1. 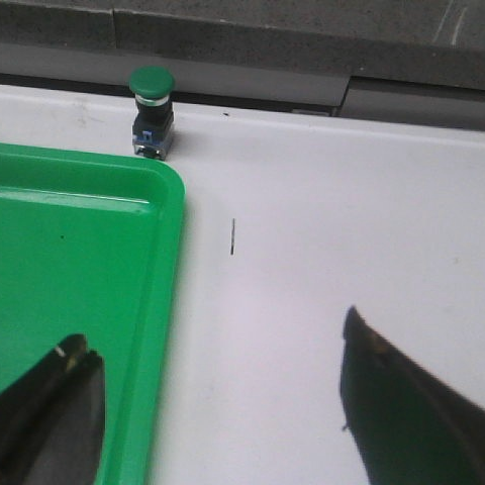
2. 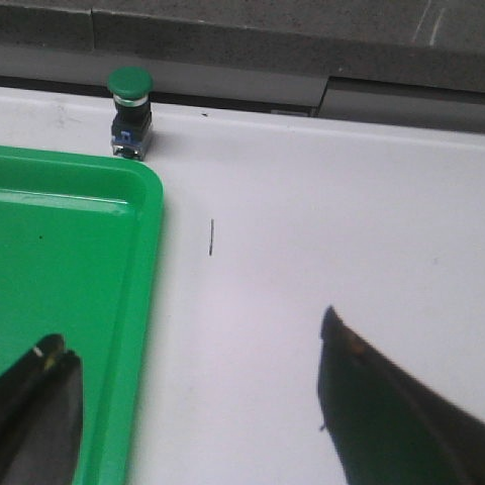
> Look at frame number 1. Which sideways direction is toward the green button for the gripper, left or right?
left
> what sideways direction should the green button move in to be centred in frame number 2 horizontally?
right
